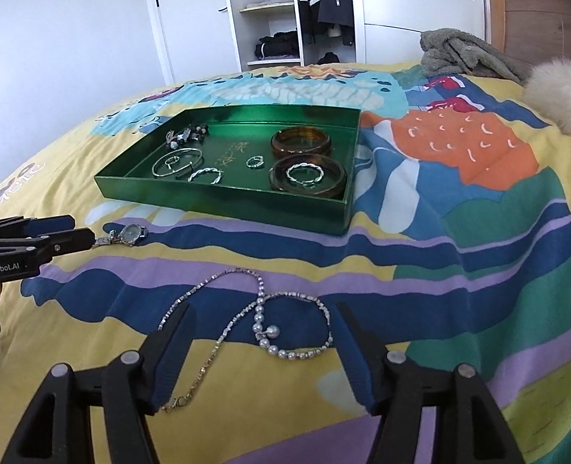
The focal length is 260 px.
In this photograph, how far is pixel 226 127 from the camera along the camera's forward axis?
1.269 ft

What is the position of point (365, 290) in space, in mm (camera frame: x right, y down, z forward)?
(51, 36, 154)

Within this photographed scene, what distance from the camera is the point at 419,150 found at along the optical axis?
0.247m

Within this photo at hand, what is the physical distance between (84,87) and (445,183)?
89.38 inches

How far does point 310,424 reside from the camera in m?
0.103

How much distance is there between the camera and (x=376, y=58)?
1092 millimetres

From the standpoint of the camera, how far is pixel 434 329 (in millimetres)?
130

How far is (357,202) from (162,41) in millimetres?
2676

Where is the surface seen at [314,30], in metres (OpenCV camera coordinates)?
(0.196, -1.169, 1.159)

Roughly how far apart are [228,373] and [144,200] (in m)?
0.209

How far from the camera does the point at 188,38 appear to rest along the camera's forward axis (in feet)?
5.679

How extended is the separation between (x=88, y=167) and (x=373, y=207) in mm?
464

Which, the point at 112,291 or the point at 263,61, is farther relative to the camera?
the point at 263,61

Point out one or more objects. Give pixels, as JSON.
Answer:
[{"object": "bedspread", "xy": [477, 332]}]

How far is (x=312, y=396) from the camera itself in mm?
115

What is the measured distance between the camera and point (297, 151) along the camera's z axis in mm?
281

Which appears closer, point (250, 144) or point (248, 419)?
point (248, 419)

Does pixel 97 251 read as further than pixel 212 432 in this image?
Yes
